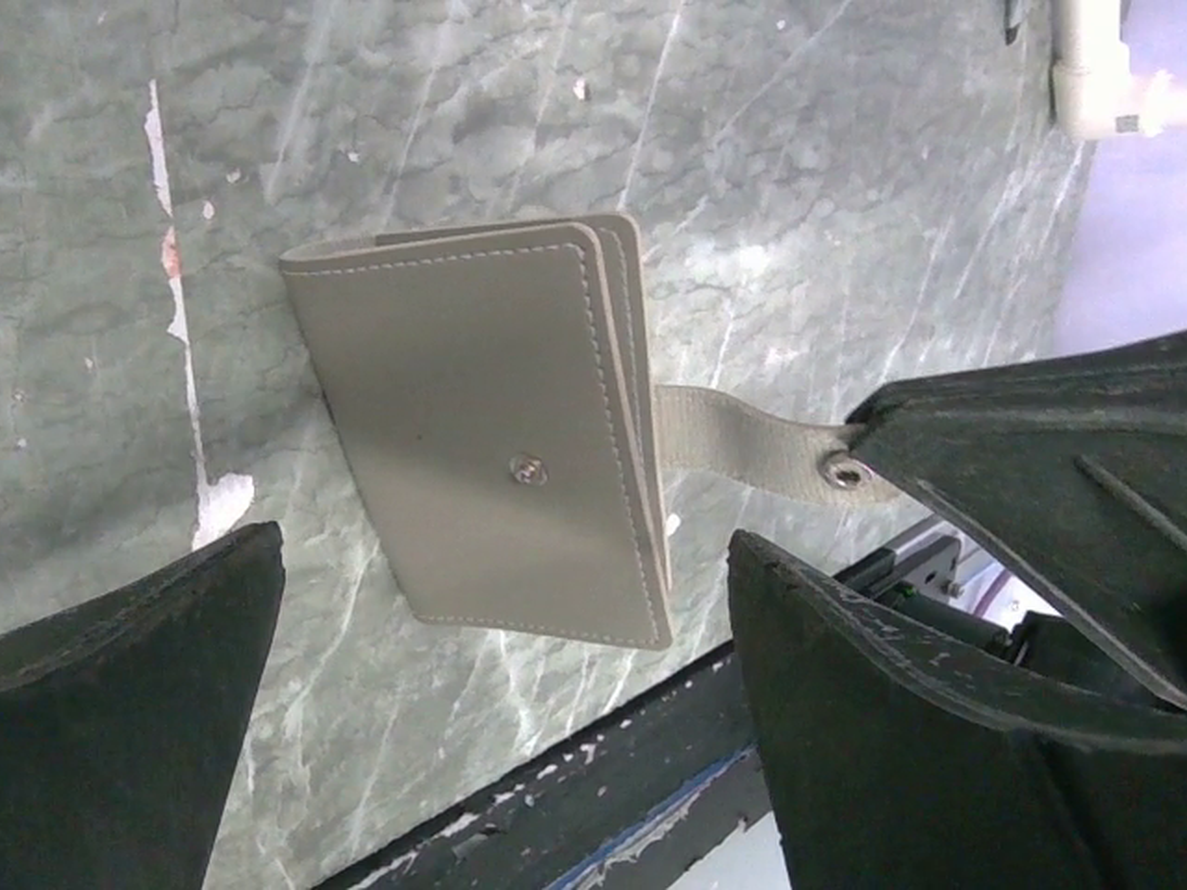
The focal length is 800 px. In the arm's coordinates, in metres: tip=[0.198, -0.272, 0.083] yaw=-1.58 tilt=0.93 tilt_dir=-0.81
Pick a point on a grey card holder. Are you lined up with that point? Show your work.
Grey card holder: pixel (512, 431)
Spot straight below the gripper: (313, 458)
Offset right in the picture ~ 0.017 m
Offset up in the picture ~ 0.015 m
Picture right, in the arm's axes = (cos(yaw), sin(yaw)) = (cos(-1.58), sin(-1.58)) = (-0.009, -1.000)
Picture up, in the arm's axes = (-sin(yaw), cos(yaw)) = (1.000, -0.009)
Move = offset right * picture right + offset up * picture up = 0.017 * (-0.009, -1.000) + 0.015 * (1.000, -0.009) = (0.015, -0.017) m
Target = tip + move = (0.198, -0.272) + (0.015, -0.017) = (0.213, -0.289) m
Length of the move = sqrt(0.015**2 + (-0.017)**2) = 0.023 m
Lined up (within 0.02 m)? 0.023 >= 0.02, so no
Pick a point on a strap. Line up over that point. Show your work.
Strap: pixel (781, 455)
Spot straight below the gripper: (313, 458)
Offset right in the picture ~ 0.050 m
Offset up in the picture ~ 0.013 m
Picture right, in the arm's axes = (cos(yaw), sin(yaw)) = (cos(-1.58), sin(-1.58)) = (-0.009, -1.000)
Picture up, in the arm's axes = (-sin(yaw), cos(yaw)) = (1.000, -0.009)
Move = offset right * picture right + offset up * picture up = 0.050 * (-0.009, -1.000) + 0.013 * (1.000, -0.009) = (0.013, -0.050) m
Target = tip + move = (0.198, -0.272) + (0.013, -0.050) = (0.211, -0.322) m
Length of the move = sqrt(0.013**2 + (-0.050)**2) = 0.052 m
Already lined up (within 0.02 m)? 0.052 >= 0.02, so no
